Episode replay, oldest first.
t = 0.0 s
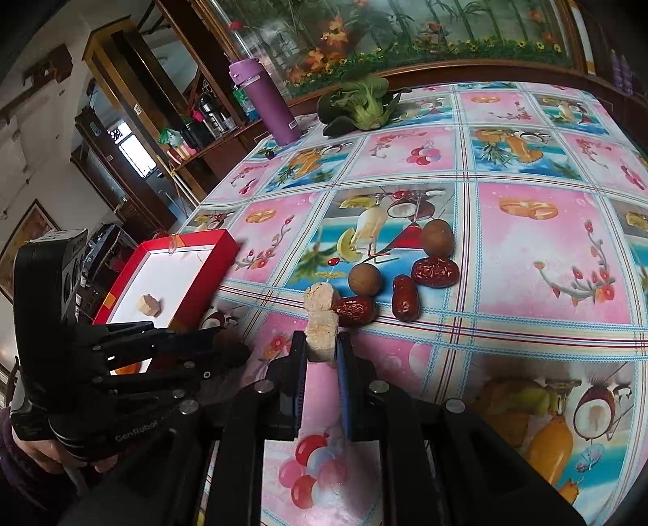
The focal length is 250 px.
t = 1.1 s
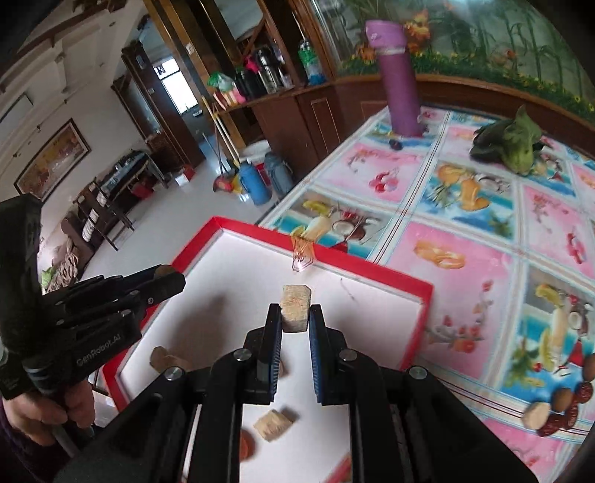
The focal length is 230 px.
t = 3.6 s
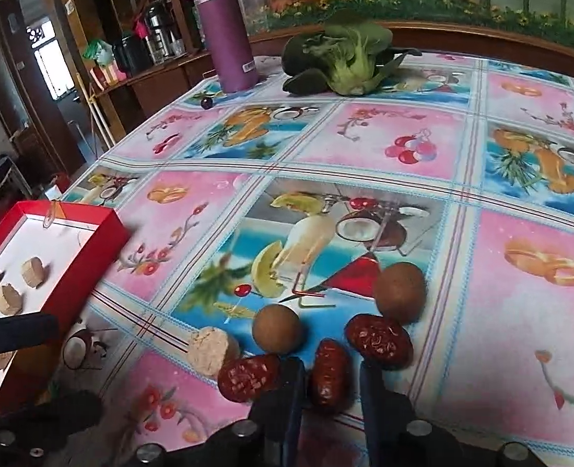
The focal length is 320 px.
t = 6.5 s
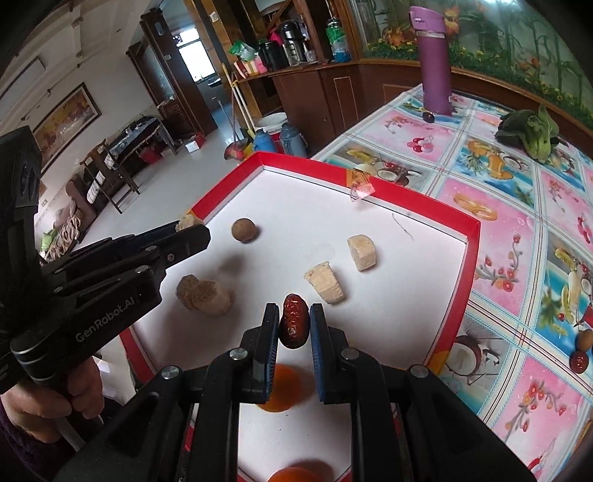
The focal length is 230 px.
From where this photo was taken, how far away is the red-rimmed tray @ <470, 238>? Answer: 5.9 inches.
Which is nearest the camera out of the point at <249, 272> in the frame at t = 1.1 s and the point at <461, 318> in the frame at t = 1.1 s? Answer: The point at <461, 318> in the frame at t = 1.1 s.
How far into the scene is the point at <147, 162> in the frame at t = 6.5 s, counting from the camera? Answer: 124.7 inches.
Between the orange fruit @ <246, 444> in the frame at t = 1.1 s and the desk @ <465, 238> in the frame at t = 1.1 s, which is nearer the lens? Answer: The orange fruit.
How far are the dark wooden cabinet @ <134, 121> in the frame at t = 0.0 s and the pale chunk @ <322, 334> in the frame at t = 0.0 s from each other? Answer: 98.4 inches.
